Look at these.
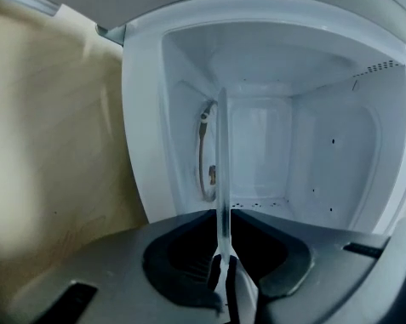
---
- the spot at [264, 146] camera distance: 13.1 in.
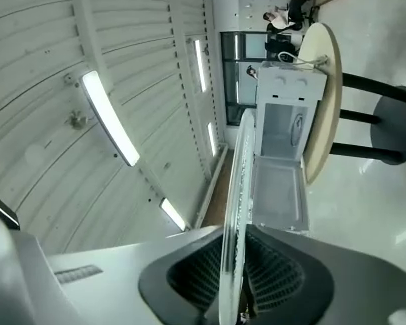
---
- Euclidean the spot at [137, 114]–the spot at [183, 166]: 86.2 in.
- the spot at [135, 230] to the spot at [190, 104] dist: 132.5 in.
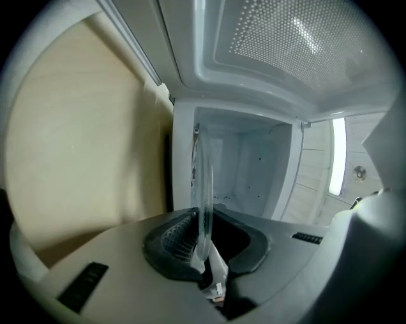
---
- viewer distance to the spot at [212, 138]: 16.2 in.
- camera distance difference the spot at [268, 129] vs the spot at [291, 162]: 2.5 in.
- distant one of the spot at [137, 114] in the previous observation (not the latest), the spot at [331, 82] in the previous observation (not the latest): The spot at [137, 114] in the previous observation (not the latest).
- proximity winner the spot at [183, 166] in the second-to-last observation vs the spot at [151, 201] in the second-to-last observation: The spot at [151, 201] in the second-to-last observation.
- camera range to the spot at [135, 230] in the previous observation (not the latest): 116.4 in.
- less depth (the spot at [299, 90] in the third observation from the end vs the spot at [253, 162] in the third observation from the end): The spot at [299, 90] in the third observation from the end.
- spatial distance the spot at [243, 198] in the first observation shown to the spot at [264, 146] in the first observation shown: 7.1 in.
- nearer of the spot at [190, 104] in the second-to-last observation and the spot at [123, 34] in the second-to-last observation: The spot at [123, 34] in the second-to-last observation.
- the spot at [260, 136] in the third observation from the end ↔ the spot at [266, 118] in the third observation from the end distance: 2.1 in.
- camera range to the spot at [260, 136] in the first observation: 12.8 in.
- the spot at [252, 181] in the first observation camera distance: 14.7 in.
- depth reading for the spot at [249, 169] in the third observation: 14.1 in.
